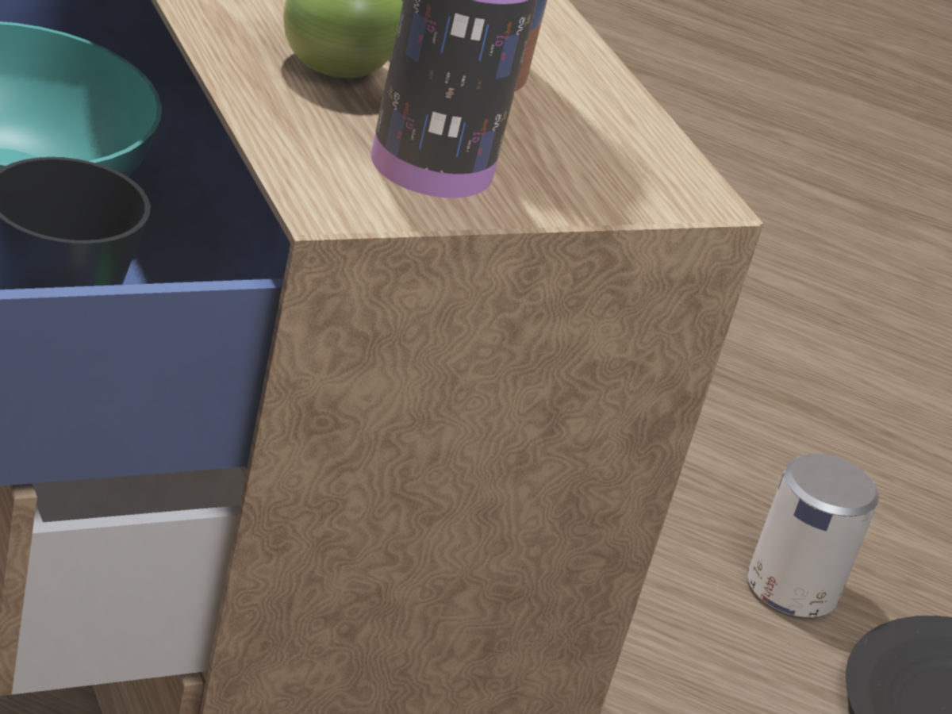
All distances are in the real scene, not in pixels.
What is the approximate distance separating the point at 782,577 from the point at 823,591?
0.111 feet

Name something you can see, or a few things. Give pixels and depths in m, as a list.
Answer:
- cup (67, 214): 1.272 m

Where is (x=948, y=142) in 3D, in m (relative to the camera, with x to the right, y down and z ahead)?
(0.530, -0.241, 2.451)

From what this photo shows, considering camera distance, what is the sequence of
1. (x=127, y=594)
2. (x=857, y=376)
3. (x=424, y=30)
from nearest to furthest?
(x=424, y=30), (x=127, y=594), (x=857, y=376)

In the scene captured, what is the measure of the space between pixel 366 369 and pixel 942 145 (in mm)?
1422

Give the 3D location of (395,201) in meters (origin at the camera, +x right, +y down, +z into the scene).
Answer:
(-0.042, -0.082, 1.152)

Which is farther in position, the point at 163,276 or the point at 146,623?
the point at 163,276

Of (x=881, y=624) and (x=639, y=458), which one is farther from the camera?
(x=881, y=624)

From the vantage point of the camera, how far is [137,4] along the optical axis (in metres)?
1.474

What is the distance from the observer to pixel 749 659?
5.352 feet

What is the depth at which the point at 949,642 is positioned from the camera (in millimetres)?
1681

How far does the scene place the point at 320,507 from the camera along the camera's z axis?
3.980 ft

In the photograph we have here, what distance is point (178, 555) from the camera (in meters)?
1.207

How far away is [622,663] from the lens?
62.87 inches

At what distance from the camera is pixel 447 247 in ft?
3.730

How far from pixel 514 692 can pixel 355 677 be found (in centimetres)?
11.8

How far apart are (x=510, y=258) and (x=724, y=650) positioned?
57.3 centimetres

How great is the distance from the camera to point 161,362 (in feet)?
3.683
